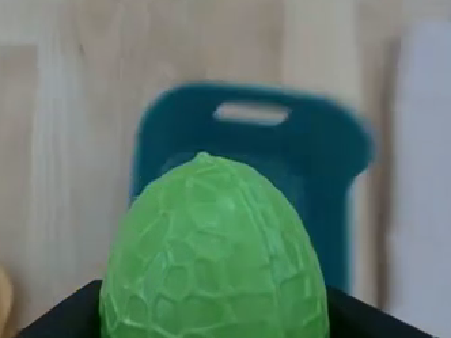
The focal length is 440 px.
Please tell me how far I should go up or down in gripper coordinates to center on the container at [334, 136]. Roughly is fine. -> You'd move 0.03 meters up.
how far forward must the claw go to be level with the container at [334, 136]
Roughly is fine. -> Looks like 0.11 meters.
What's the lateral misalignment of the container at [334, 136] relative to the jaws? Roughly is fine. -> Around 0.06 meters to the right.
